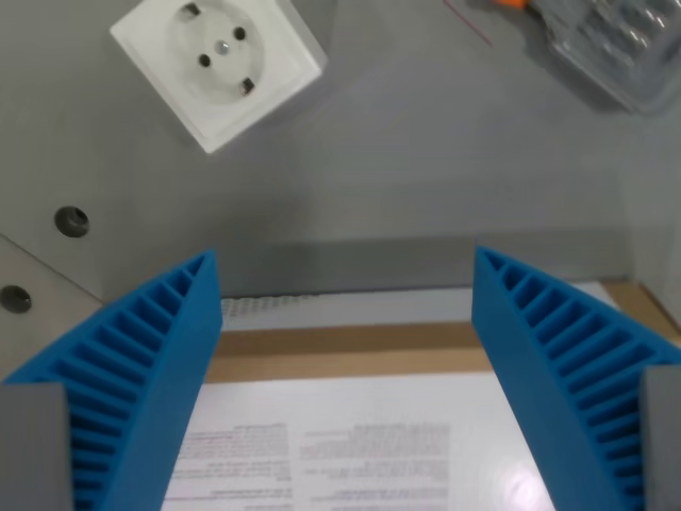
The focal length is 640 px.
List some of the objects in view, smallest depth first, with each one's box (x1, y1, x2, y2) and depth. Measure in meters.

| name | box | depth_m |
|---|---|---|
| white power socket | [111, 0, 327, 153] | 0.274 |
| clear plastic case | [535, 0, 681, 112] | 0.281 |

